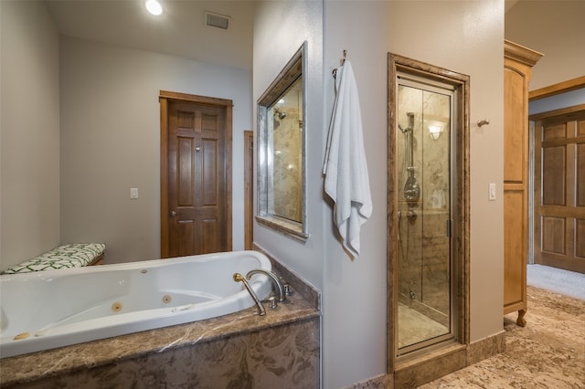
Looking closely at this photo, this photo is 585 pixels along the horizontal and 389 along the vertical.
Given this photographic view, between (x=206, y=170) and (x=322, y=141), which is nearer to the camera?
(x=322, y=141)

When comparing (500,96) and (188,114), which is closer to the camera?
(500,96)

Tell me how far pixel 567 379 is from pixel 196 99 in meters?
3.90

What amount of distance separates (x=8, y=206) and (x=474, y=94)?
3.24 metres

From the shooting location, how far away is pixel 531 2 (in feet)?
9.14

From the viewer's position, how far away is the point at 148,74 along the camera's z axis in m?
2.82

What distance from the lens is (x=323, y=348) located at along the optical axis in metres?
1.22

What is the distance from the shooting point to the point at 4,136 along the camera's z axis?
1.67 m

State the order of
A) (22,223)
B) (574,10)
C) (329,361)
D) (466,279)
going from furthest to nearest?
1. (574,10)
2. (22,223)
3. (466,279)
4. (329,361)

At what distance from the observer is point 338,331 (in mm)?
1238

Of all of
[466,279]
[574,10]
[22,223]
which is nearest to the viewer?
[466,279]

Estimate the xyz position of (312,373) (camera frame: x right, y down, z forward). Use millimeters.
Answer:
(95, 864, 1211)

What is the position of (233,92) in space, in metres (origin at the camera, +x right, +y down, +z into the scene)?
(-0.76, -1.32, 3.24)

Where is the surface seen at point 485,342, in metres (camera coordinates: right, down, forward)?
(1.30, 1.00, 1.68)

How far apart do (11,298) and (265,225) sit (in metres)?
1.54

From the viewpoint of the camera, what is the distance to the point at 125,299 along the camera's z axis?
67.1 inches

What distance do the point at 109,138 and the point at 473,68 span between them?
3.32 meters

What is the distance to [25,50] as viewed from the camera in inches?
74.3

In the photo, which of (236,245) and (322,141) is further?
(236,245)

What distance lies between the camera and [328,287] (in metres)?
1.21

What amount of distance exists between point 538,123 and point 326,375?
4882 mm

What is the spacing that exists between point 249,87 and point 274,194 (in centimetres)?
193

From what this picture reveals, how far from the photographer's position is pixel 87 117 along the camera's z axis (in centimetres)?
259
